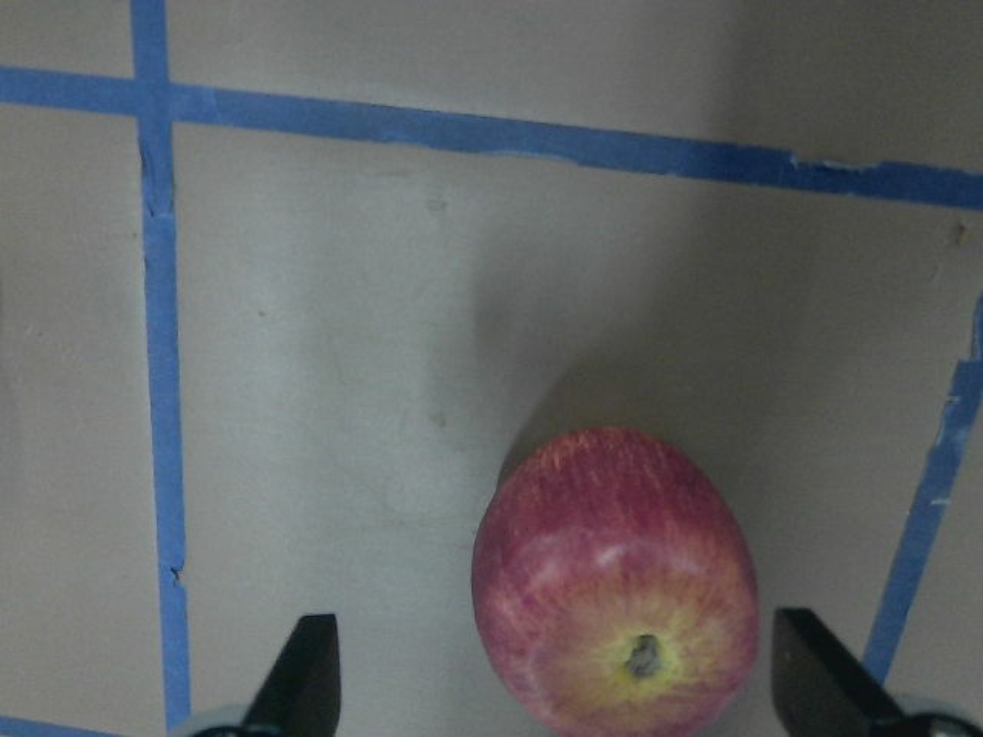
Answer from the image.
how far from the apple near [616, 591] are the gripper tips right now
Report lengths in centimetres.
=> 1.7 cm
